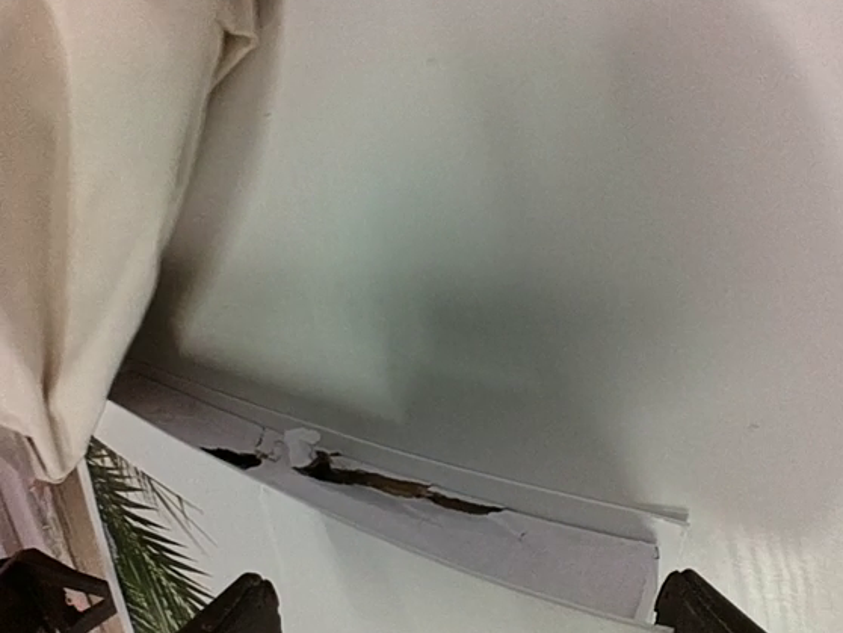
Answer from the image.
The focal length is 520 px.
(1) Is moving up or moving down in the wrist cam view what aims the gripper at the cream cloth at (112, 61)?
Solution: up
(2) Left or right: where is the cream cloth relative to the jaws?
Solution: left
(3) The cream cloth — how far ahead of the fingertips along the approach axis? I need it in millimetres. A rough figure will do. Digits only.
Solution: 73
